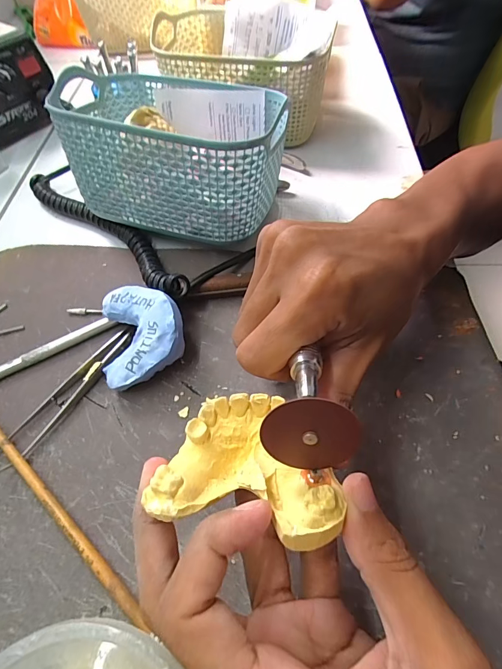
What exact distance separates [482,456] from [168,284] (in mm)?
218

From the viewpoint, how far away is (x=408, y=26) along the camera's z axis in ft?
2.597

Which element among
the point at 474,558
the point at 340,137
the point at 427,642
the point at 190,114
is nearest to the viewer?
the point at 427,642

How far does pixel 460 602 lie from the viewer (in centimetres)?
17.6

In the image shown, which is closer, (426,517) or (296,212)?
(426,517)

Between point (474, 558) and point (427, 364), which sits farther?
point (427, 364)

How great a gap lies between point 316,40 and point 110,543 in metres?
0.658

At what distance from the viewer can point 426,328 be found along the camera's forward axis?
0.262 m

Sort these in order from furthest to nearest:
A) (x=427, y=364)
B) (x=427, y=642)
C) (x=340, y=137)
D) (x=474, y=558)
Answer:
1. (x=340, y=137)
2. (x=427, y=364)
3. (x=474, y=558)
4. (x=427, y=642)

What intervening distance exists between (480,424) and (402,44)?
0.935m

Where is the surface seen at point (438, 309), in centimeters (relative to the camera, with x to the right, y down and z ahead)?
(13.5, -1.8, 27.1)

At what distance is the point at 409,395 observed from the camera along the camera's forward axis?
23.5 cm

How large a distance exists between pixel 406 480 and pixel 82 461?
18.5 centimetres

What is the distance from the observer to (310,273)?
152 mm

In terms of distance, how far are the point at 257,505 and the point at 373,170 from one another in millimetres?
352

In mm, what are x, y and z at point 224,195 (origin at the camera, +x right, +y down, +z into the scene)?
(-18, -94, 254)

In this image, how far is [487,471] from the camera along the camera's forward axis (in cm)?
20.9

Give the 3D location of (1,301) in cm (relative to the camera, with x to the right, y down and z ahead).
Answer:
(-19.1, -2.6, 28.7)

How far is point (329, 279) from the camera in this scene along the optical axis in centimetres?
14.9

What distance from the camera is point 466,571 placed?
0.183 metres

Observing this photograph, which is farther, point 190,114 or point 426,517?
point 190,114

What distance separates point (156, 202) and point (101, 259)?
0.073m

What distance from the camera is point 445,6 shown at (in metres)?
0.742
